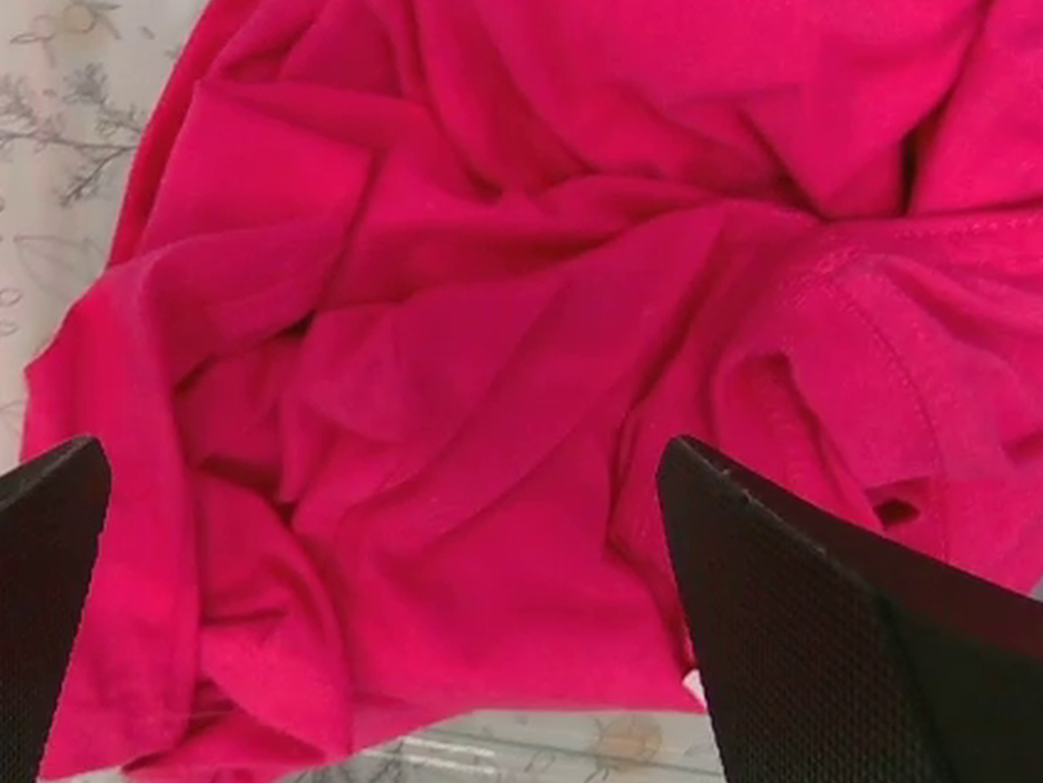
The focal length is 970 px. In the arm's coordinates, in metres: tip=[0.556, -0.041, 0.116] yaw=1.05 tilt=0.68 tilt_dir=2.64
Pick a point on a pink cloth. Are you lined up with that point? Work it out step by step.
Pink cloth: at (742, 124)
Spot straight below the gripper: (388, 373)
Offset right in the picture ≈ 0.072 m
Offset up in the picture ≈ 0.051 m
Picture right, in the arm's axes = (cos(yaw), sin(yaw)) = (cos(1.05), sin(1.05)) = (0.498, 0.867)
Picture up, in the arm's axes = (-sin(yaw), cos(yaw)) = (-0.867, 0.498)
Move = offset right * picture right + offset up * picture up = 0.072 * (0.498, 0.867) + 0.051 * (-0.867, 0.498) = (-0.008, 0.088) m
Goal = tip + move = (0.556, -0.041) + (-0.008, 0.088) = (0.548, 0.047) m
Length of the move = sqrt((-0.008)^2 + 0.088^2) = 0.088 m
Lined up (within 0.02 m)? 0.088 >= 0.02, so no
